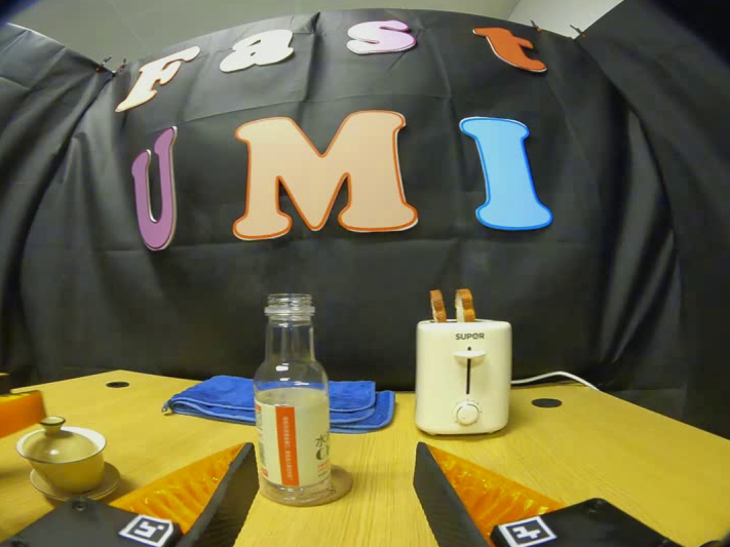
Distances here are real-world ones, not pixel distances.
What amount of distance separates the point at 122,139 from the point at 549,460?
1.29 m

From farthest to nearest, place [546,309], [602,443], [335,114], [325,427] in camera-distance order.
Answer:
1. [335,114]
2. [546,309]
3. [602,443]
4. [325,427]

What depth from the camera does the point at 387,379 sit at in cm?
61.5

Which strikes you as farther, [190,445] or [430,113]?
[430,113]

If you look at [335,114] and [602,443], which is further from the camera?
[335,114]

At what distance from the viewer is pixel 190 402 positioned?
0.43 metres

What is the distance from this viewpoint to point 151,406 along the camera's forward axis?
43.8cm

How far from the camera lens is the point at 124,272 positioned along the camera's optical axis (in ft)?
2.23

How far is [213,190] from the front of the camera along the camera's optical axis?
2.228 feet

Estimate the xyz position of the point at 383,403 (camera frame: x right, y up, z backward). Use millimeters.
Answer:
(32, -235, -483)

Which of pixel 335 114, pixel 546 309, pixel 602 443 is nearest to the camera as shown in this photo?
pixel 602 443

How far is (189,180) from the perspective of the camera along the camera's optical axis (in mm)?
690

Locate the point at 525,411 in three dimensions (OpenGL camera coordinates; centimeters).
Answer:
(26.7, -24.4, -44.4)

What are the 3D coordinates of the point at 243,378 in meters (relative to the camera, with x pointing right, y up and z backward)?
(-0.251, -0.243, -0.611)

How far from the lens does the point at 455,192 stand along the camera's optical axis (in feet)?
2.05

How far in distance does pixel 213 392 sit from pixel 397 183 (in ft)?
1.86

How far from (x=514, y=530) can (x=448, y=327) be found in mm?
338

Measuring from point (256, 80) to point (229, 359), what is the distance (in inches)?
32.29

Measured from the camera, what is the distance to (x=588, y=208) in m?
0.59

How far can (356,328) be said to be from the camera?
62.1cm

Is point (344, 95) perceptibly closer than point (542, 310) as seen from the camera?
No

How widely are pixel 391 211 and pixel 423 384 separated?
0.38m

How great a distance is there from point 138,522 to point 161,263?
2.501 feet
